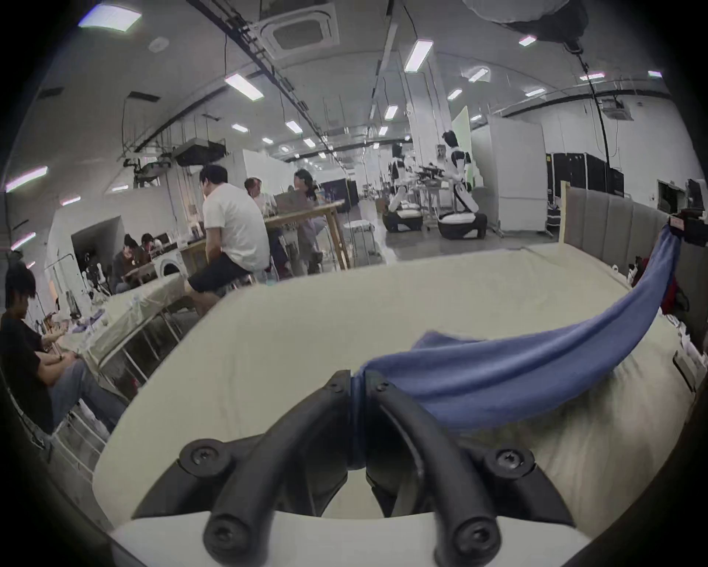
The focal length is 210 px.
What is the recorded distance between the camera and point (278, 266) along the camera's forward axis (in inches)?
98.98

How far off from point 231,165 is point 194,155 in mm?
1351

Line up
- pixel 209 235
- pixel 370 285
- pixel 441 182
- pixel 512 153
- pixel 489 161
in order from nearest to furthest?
1. pixel 370 285
2. pixel 209 235
3. pixel 512 153
4. pixel 489 161
5. pixel 441 182

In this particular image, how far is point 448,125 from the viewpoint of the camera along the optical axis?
13.767 ft

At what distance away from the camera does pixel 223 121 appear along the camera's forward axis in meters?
5.334

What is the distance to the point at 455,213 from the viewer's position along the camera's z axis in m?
2.686

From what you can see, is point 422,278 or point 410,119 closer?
point 422,278

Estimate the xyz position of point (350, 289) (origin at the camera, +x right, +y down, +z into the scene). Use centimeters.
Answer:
(-1.3, 2.1, 80.0)

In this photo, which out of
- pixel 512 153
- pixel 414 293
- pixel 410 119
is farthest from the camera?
pixel 410 119

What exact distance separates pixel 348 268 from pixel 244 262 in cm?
131.9

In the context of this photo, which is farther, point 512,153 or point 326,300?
point 512,153

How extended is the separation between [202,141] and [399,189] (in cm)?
571.7

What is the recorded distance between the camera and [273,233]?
238.2 centimetres

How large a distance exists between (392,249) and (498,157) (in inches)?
83.26

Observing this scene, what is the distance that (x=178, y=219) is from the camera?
17.092 feet

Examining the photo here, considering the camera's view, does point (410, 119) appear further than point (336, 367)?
Yes

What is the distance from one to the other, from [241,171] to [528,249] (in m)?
7.301

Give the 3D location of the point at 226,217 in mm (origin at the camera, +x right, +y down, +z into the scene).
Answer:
(-837, -435, 1167)

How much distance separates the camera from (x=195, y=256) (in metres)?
1.797

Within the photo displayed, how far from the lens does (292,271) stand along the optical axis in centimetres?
265.1

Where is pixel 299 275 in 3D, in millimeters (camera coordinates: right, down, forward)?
(-665, -100, 2493)

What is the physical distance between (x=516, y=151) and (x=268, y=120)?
8.103 meters

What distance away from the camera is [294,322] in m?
0.656
